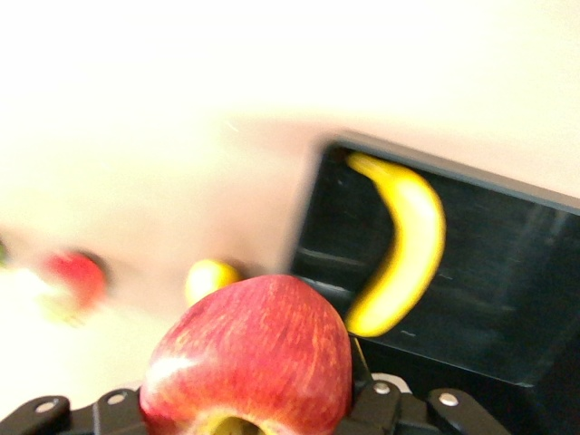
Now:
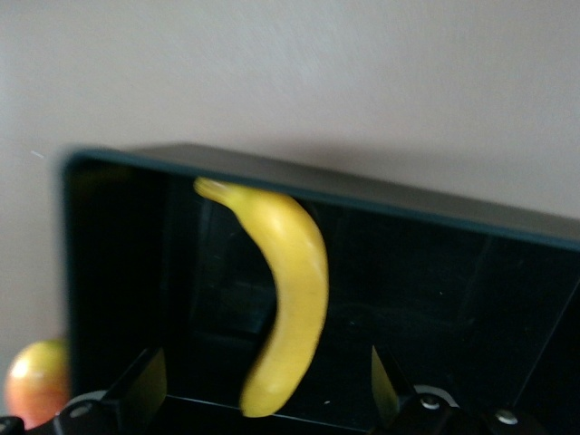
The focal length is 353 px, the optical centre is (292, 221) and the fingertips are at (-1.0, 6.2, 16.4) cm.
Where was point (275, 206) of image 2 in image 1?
[410, 179]
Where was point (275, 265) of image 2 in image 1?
[402, 222]
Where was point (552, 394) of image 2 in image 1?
out of view
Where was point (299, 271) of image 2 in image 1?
[422, 229]
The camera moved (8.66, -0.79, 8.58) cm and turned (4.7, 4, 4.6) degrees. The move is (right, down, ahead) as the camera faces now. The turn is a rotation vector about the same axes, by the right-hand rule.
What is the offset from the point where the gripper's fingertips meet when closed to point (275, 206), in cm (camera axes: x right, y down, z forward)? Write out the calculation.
Same point in image 1: (410, 179)
Lens distortion: small
Without the rotation = (410, 179) rotated by (-4.7, -4, -4.6) degrees = (380, 201)
Disparity in x = 380 - 275 = 105 px
Pixels from centre = 380 - 292 = 88 px
Depth = (focal length × move right - pixels from centre × move ahead) / disparity = (353 × 8.66 - 88 × 8.58) / 105 = (3056.98 - 755.04) / 105 = 2301.94 / 105 = 21.9 cm
Right of the camera = (x - centre x) × depth / focal length = (275 - 292) × 21.9 / 353 = -1.1 cm
Down from the camera = (y - centre y) × depth / focal length = (206 - 221) × 21.9 / 353 = -0.9 cm
From the fingertips = (right, down, depth) - fingertips = (-1.1, -0.9, 21.9) - (-1.0, 6.2, 16.4) = (-0.1, -7.1, 5.5) cm
Would the fingertips close on that exact spot? no
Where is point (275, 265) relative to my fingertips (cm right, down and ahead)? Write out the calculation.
Same point in image 1: (402, 222)
Lens distortion: small
Without the rotation = (402, 222) rotated by (-4.7, -4, -4.6) degrees = (377, 243)
Disparity in x = 377 - 275 = 102 px
Pixels from centre = 377 - 292 = 85 px
Depth = (focal length × move right - pixels from centre × move ahead) / disparity = (353 × 8.66 - 85 × 8.58) / 102 = (3056.98 - 729.3) / 102 = 2327.68 / 102 = 22.8 cm
Right of the camera = (x - centre x) × depth / focal length = (275 - 292) × 22.8 / 353 = -1.1 cm
Down from the camera = (y - centre y) × depth / focal length = (265 - 221) × 22.8 / 353 = 2.8 cm
From the fingertips = (right, down, depth) - fingertips = (-1.1, 2.8, 22.8) - (-1.0, 6.2, 16.4) = (-0.1, -3.4, 6.4) cm
Would the fingertips close on that exact spot? no
